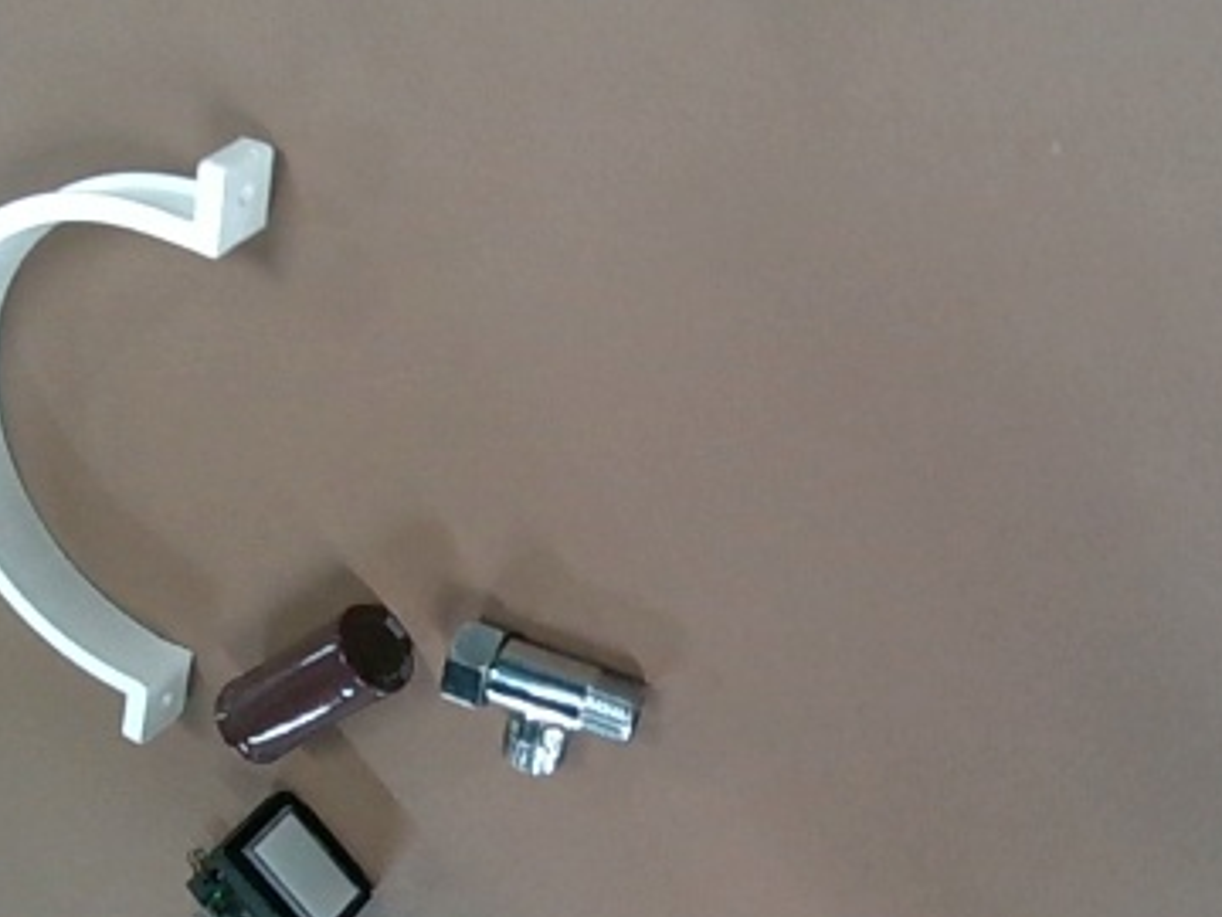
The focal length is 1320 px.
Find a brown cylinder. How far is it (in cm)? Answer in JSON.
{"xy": [354, 663], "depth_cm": 38.9}
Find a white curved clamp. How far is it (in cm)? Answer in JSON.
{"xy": [218, 212], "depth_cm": 33.5}
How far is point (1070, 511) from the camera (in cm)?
33.7
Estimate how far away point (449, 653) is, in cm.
38.1
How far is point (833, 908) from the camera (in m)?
0.416
